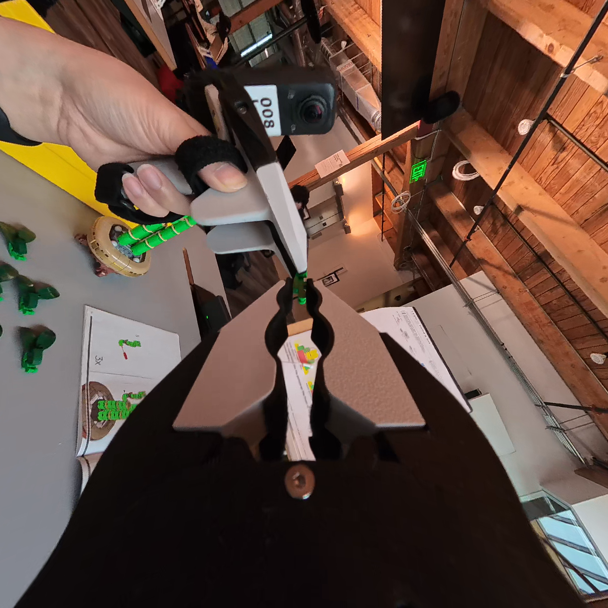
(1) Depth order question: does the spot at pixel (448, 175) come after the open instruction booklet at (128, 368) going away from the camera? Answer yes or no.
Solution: Yes
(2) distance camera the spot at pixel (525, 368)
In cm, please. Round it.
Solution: Estimated at 383 cm.
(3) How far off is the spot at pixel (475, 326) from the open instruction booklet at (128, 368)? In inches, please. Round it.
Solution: Approximately 194 in.
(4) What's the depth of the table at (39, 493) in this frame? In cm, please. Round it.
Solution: I'd estimate 24 cm.
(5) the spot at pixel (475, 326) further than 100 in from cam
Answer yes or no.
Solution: Yes
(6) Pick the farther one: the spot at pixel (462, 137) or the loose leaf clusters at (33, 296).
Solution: The spot at pixel (462, 137), it's more distant.
